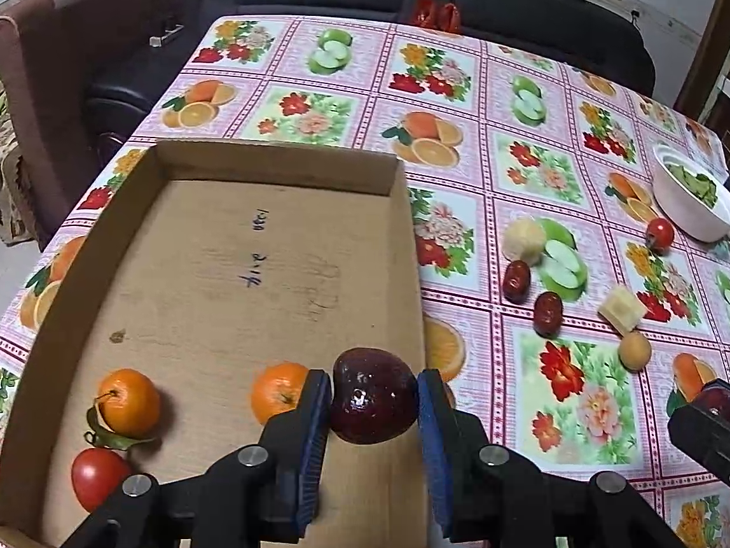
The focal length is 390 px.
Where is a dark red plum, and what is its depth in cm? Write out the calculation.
Pixel: (373, 395)
Edges: (371, 445), (377, 348)
Apparent size = sqrt((377 - 371)^2 + (445 - 348)^2) = 97 px
Physical size: about 3.0 cm
Distance = focal length * physical size / apparent size = 390 * 3.0 / 97 = 12.1 cm
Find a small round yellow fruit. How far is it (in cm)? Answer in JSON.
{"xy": [635, 351], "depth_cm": 22.5}
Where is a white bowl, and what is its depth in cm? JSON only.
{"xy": [701, 204], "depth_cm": 29.1}
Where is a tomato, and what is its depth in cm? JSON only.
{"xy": [98, 478], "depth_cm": 12.8}
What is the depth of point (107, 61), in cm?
96.5
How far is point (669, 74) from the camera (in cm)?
115.6
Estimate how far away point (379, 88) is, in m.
0.399
